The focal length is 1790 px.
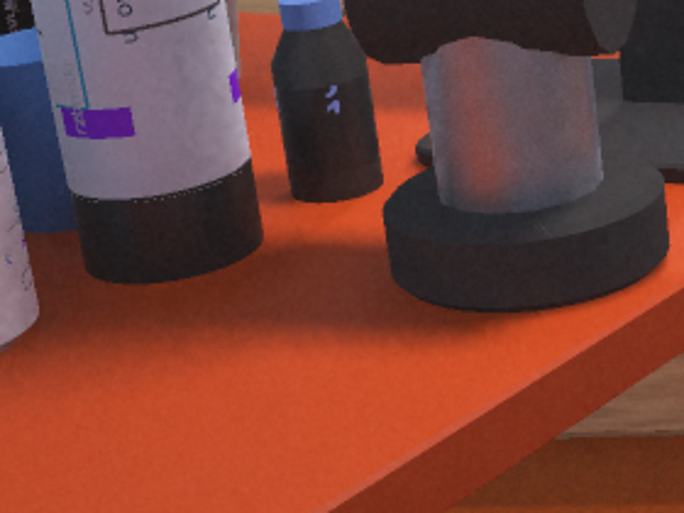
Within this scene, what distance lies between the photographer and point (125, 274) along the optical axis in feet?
2.690

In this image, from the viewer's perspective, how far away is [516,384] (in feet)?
2.179

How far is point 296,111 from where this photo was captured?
87.8cm

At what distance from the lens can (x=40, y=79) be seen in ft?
2.853

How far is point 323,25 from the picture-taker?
869 millimetres

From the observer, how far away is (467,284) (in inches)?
28.55
